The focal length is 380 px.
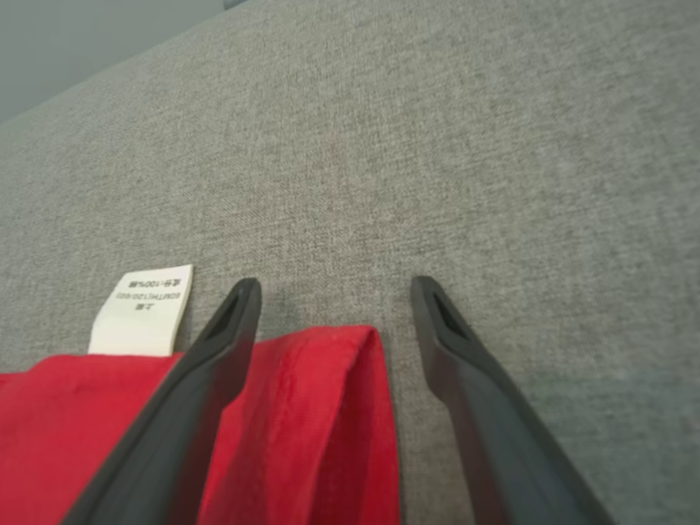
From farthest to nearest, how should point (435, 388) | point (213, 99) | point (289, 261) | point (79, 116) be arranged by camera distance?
point (79, 116) > point (213, 99) > point (289, 261) > point (435, 388)

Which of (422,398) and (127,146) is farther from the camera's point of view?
(127,146)

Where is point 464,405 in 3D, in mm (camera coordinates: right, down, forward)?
(21, 26, 70)

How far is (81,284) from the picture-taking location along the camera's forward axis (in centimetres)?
13.1

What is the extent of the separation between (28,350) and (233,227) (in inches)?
3.58

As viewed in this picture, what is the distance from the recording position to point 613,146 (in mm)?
95

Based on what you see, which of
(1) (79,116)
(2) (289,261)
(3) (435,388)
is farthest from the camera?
(1) (79,116)

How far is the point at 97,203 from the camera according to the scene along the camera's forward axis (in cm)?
14.6

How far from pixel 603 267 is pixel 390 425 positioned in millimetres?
58

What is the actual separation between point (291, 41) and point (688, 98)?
0.424 feet

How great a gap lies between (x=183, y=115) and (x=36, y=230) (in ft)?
0.273

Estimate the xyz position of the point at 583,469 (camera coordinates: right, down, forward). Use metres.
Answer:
(0.045, 0.040, 0.075)

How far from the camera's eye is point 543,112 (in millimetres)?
103

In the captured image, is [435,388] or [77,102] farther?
[77,102]

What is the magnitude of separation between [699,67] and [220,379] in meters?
0.137

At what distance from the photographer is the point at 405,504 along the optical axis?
0.080m

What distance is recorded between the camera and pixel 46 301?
133mm

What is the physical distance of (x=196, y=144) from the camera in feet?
0.462

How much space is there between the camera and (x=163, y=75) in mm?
171

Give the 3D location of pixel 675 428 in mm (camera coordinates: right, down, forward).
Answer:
(61, 31, 73)

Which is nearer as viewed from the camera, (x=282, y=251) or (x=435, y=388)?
(x=435, y=388)

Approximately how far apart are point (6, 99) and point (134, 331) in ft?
1.990

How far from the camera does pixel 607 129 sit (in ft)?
0.317
